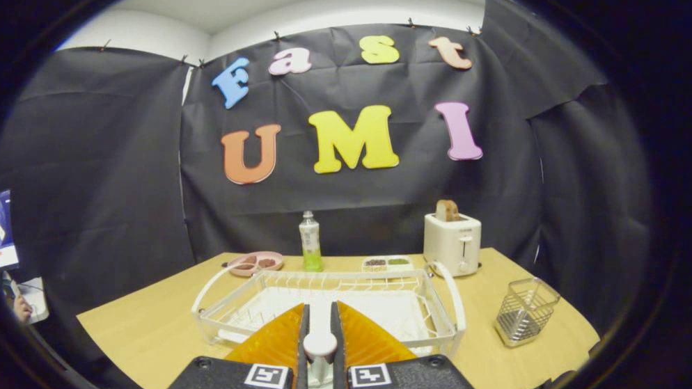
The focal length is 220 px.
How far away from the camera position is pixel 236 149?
971 millimetres

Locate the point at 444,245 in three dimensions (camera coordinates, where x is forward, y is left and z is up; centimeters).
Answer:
(54.3, -26.6, -14.9)

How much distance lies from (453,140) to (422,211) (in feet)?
1.245

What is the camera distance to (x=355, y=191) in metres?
0.917

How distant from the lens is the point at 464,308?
357 millimetres

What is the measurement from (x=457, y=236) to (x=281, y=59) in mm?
1247

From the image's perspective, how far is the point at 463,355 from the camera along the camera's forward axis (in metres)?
0.214

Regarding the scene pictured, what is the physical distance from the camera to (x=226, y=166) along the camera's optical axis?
3.173 feet

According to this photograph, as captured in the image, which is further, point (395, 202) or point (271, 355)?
point (395, 202)

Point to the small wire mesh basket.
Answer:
(523, 311)

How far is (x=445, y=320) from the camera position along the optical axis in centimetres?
26.1

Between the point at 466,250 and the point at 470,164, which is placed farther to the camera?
the point at 470,164

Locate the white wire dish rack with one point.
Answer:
(436,310)

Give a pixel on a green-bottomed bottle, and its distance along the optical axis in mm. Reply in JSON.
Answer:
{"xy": [310, 242], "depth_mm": 658}

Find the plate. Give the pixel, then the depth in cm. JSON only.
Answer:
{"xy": [319, 346], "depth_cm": 7.6}

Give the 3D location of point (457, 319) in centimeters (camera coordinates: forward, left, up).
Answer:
(21.8, -15.0, -17.7)

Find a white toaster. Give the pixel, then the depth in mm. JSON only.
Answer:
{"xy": [452, 242], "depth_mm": 524}

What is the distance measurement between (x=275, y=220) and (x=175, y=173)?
2.100ft

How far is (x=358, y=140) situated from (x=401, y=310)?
0.760 m

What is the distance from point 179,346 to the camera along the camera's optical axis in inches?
8.13

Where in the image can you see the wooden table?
[147, 330]

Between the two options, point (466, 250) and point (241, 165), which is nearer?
point (466, 250)

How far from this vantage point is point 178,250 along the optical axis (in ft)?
2.839
